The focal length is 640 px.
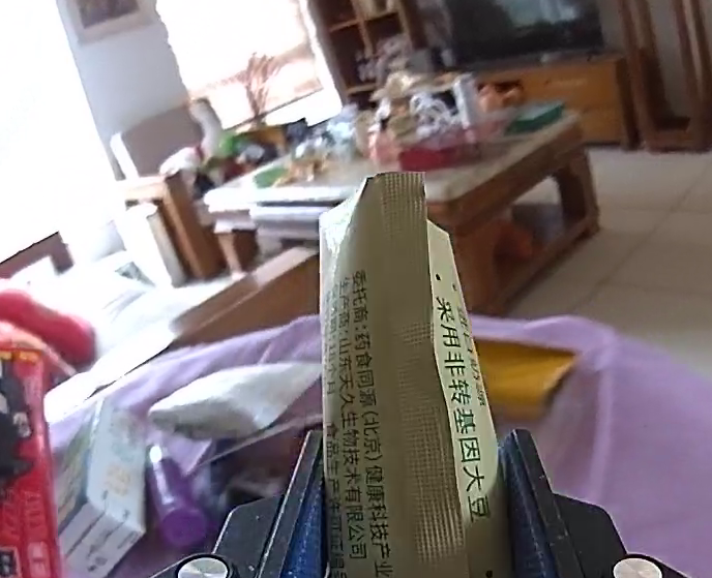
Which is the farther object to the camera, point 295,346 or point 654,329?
point 654,329

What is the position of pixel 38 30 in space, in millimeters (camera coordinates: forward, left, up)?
(3224, 1881, 1508)

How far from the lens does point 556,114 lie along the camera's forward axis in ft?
7.12

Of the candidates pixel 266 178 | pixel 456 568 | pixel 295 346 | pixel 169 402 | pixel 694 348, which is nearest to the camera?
pixel 456 568

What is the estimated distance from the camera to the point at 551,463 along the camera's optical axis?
1.000 feet

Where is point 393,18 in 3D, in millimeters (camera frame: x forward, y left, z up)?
(4162, -236, 1872)

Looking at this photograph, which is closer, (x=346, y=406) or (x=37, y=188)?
(x=346, y=406)

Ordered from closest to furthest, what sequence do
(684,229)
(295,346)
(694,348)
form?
(295,346) < (694,348) < (684,229)

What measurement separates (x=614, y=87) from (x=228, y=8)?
2.57 metres

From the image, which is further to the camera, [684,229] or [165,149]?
[165,149]

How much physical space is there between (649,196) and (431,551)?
9.010 ft

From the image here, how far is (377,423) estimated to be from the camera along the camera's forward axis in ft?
0.34

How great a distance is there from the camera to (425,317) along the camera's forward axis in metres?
0.11

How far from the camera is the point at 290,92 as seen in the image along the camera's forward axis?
4400 mm

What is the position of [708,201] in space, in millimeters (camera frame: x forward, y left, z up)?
(2293, -1407, 363)

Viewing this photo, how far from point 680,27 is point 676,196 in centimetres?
98.8

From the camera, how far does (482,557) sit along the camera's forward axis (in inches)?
3.71

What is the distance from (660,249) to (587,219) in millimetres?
329

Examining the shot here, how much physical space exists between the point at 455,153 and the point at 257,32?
108.63 inches

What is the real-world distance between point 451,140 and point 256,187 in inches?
36.24

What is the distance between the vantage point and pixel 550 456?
1.017ft

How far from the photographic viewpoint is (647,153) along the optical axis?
298.2 cm

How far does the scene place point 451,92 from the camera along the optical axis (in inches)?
93.39
